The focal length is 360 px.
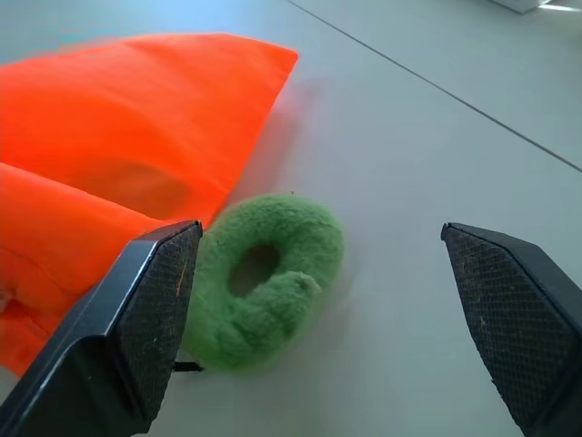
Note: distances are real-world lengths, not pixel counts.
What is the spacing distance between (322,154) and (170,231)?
4.43 inches

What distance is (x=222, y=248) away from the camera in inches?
5.24

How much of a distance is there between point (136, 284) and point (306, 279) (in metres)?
0.066

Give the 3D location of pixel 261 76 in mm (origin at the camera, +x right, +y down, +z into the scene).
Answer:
(-13, -75, 189)

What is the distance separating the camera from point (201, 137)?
6.22 inches

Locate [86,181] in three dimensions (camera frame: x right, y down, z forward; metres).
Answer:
(-0.074, -0.013, 0.133)

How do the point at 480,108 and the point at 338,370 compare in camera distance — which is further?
the point at 480,108

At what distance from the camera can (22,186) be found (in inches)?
4.19

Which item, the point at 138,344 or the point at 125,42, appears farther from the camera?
the point at 125,42

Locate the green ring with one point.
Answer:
(263, 273)

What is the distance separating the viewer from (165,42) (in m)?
0.179

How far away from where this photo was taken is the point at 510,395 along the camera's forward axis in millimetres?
70

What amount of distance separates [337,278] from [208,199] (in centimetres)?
6.0

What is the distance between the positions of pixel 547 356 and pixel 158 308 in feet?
0.235

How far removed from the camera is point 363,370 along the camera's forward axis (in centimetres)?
11.7

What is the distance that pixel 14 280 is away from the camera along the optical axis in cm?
10.5

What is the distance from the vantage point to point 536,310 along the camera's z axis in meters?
0.064

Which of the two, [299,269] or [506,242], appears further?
[299,269]
